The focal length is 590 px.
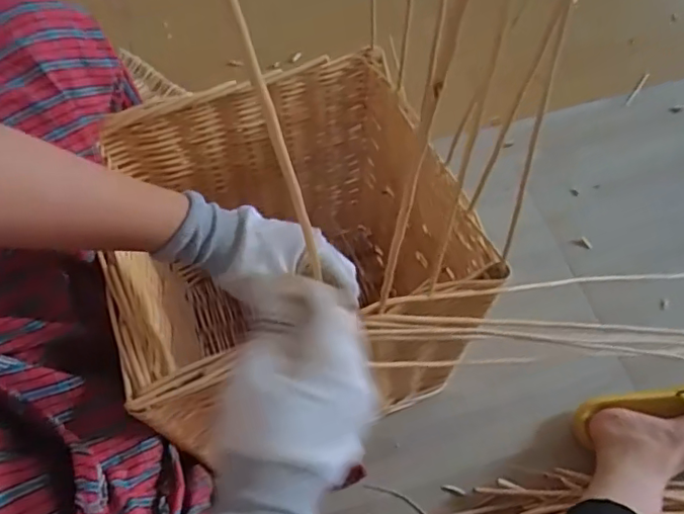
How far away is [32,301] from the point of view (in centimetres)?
45.2

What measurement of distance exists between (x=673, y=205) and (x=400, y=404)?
1.783ft

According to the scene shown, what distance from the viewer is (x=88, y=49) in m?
0.509

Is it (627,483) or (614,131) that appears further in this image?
(614,131)

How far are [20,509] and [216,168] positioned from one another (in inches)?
16.76

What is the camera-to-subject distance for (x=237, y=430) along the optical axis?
305mm

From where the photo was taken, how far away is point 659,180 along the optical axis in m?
0.957

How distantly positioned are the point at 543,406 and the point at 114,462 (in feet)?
1.797

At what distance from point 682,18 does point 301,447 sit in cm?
115.9

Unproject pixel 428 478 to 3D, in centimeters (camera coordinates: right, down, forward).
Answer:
(11.2, 28.6, 76.5)

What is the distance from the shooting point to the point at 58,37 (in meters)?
0.483

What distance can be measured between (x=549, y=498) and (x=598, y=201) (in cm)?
48.0

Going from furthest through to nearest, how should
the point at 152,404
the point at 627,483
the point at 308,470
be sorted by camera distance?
the point at 627,483 → the point at 152,404 → the point at 308,470

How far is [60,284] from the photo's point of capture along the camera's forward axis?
1.543 ft

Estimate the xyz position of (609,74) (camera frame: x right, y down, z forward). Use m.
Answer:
(0.514, -0.351, 1.137)

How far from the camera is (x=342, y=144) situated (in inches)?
29.08

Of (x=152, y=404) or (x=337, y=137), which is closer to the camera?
(x=152, y=404)

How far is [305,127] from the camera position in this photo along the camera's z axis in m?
0.683

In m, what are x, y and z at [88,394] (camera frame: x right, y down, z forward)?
(-0.204, 0.110, 0.476)

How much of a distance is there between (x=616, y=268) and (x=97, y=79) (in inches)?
29.75

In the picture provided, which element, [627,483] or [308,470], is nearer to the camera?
[308,470]

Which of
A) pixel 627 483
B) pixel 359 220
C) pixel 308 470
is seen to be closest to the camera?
pixel 308 470

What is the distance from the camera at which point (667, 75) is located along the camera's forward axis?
109.9 cm
